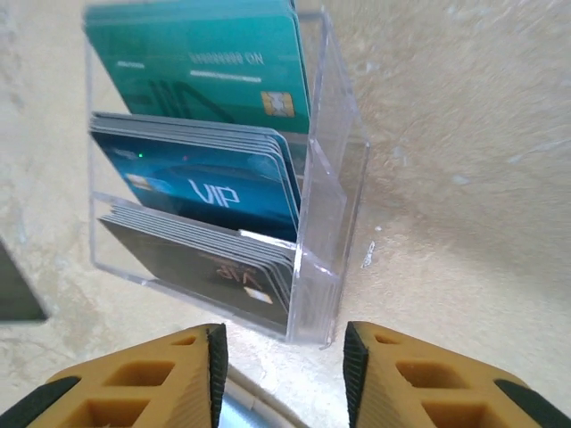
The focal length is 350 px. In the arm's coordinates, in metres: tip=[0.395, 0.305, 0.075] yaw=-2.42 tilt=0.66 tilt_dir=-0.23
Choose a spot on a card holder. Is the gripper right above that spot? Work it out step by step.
Card holder: pixel (330, 174)
Spot straight below the gripper: (349, 296)
Error right in the image ≈ 0.003 m
Error up in the image ≈ 0.049 m
Image right, in the arm's axes = (cos(yaw), sin(yaw)) = (cos(-2.42), sin(-2.42)) = (-0.751, -0.661)
Image up, in the arm's axes = (-sin(yaw), cos(yaw)) = (0.661, -0.751)
Move = error right * image right + error up * image up = 0.003 * (-0.751, -0.661) + 0.049 * (0.661, -0.751) = (0.030, -0.039) m
New position = tip + move = (0.395, 0.305) + (0.030, -0.039) = (0.425, 0.266) m
Distance to move = sqrt(0.030^2 + (-0.039)^2) = 0.049 m
Lined up (within 0.02 m)? 0.049 >= 0.02, so no
